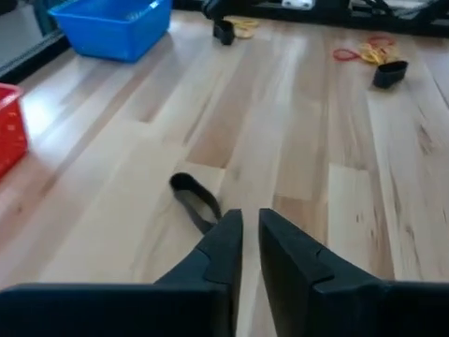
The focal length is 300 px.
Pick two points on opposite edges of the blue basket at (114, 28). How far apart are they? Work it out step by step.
Real size ~ 14.3 cm
Edge pixels: (63, 30), (166, 30)
Apparent size = 166 - 63 = 103 px
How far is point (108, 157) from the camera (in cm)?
27.4
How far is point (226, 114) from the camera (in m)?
0.324
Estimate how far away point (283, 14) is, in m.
0.516
